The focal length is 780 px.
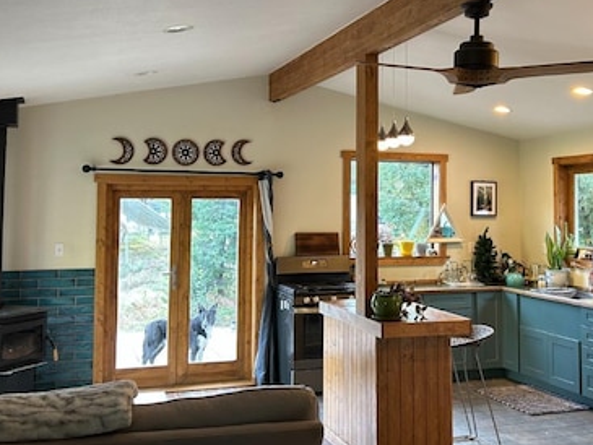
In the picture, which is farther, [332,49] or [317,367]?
[317,367]

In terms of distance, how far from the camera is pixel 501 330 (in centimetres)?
731

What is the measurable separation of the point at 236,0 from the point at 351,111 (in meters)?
3.72

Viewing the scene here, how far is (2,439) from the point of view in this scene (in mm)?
2876

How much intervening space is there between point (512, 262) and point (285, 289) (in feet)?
7.92

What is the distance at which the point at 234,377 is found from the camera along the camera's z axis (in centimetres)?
730

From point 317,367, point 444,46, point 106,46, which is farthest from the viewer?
point 317,367

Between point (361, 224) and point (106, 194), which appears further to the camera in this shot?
point (106, 194)

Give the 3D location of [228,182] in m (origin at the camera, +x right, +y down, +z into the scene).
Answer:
(-0.62, -0.37, 7.19)

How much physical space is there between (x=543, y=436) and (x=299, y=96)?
3.72m

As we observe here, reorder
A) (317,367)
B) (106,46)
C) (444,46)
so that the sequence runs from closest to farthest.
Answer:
(106,46) < (444,46) < (317,367)

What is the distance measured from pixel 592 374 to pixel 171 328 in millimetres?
3612

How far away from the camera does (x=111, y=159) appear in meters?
6.92

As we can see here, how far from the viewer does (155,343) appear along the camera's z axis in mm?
7125

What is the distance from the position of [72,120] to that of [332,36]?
266 centimetres

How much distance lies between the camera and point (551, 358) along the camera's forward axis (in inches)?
261

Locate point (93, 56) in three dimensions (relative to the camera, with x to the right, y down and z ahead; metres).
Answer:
(-1.25, -1.04, 4.88)

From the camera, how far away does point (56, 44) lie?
4.35 m

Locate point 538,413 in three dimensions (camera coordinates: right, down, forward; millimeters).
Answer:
(1915, 1507, 6147)

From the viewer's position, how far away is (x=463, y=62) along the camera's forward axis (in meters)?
3.71

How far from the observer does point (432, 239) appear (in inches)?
291

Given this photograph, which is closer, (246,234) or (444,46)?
(444,46)

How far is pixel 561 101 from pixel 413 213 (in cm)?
205
